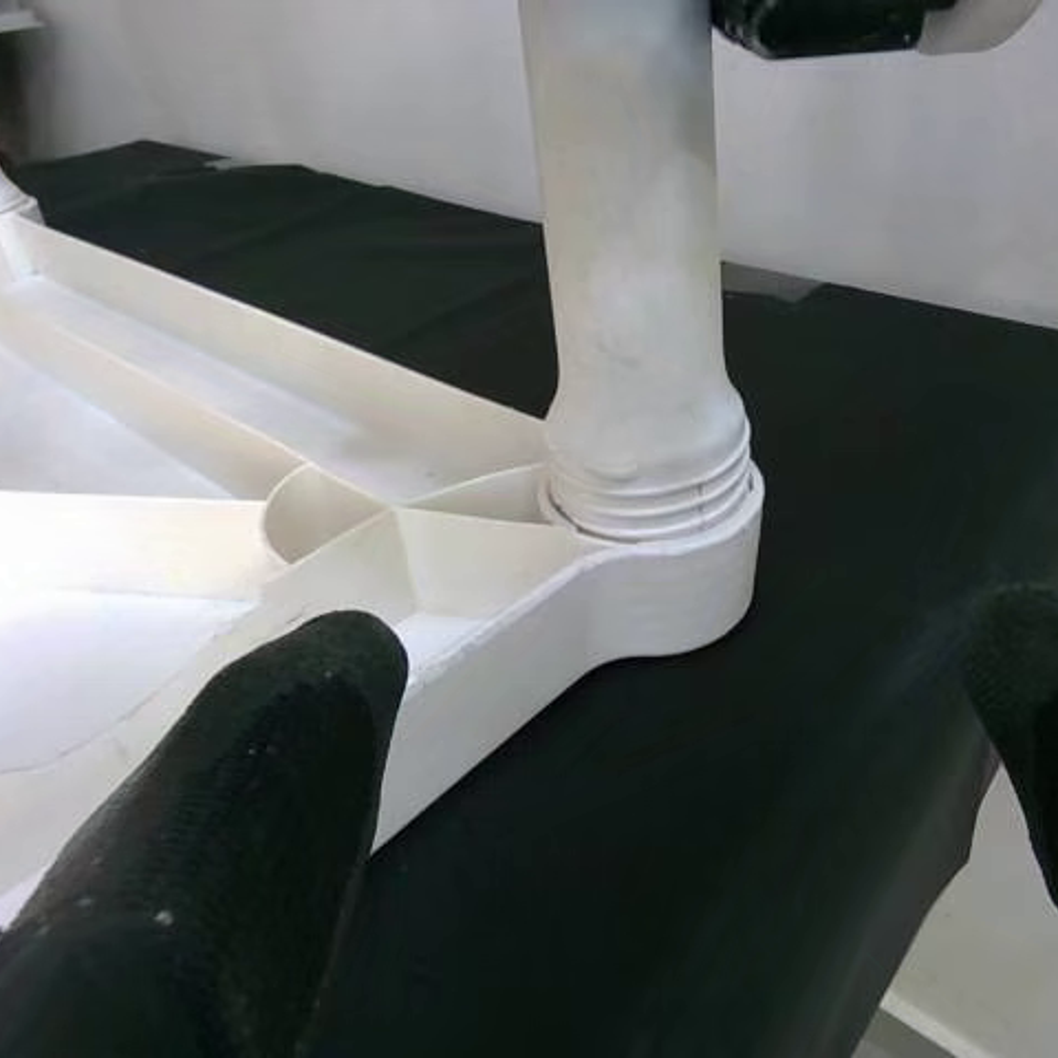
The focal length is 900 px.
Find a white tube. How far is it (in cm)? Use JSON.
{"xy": [646, 424], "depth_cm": 22.1}
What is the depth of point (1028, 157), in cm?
39.7
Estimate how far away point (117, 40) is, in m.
0.866
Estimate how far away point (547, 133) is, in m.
0.194
